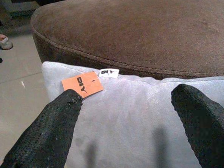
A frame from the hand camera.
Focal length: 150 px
What distance separates the small white label at (109, 73) from the camera, in mm? Roughly is fine. Number only.

228

Are the camera and the orange tag at (81, 84) more than 500 mm apart?

nope

Can you tell me which is farther away, the point at (51, 55) or the point at (163, 76)?

point at (51, 55)

If you measured straight from the small white label at (109, 73) to the point at (51, 55) with a ruler, what would you get, in mm? Roughly is fine. Number only.

170

If I'm looking through this camera, how far away is the point at (147, 17), in mm? Roughly is fine. Number only.

279

which is deeper the point at (33, 124) or the point at (148, 63)

point at (148, 63)

How far is the point at (52, 68) from the orange tag at (81, 84), in mm? Roughly is fine. Number only.

63

Checking: how far is the point at (52, 68) from my camera right now, in mm? Roughly is fine. Number only.

247

